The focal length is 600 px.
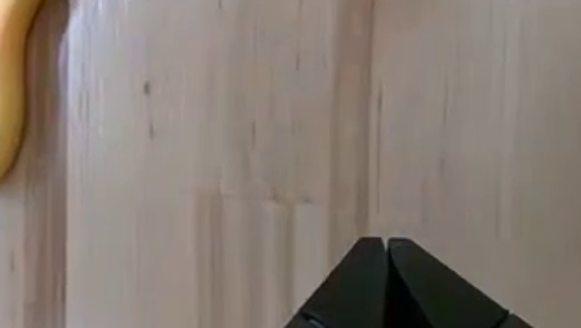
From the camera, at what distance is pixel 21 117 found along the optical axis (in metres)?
0.194

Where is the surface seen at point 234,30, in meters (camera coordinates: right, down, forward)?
(-0.015, -0.035, 0.160)

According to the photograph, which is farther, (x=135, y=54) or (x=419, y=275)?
(x=135, y=54)

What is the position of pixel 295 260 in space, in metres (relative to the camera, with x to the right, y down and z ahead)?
(0.001, 0.025, 0.153)

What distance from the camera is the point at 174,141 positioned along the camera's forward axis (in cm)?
17.0

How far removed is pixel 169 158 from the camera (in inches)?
6.72

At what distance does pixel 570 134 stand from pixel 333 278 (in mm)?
68

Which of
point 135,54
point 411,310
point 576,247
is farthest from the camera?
point 135,54

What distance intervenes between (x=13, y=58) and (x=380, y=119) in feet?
0.391

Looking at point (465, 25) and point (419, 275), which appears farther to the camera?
point (465, 25)

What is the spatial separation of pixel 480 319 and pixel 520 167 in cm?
6.4

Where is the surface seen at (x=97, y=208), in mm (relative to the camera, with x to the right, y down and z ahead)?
(-57, 13, 184)

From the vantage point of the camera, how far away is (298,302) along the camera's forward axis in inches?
6.04

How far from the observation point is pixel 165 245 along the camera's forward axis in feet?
0.566

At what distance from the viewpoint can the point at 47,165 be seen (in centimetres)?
19.3

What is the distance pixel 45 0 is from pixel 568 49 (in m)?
0.153

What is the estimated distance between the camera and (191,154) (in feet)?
0.549

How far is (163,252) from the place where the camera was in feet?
0.567

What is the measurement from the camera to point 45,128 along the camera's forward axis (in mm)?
193

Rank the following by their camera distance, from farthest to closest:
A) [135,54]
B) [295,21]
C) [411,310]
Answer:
1. [135,54]
2. [295,21]
3. [411,310]

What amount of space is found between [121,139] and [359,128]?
0.074 meters

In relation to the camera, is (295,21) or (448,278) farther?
(295,21)

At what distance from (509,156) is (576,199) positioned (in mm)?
16
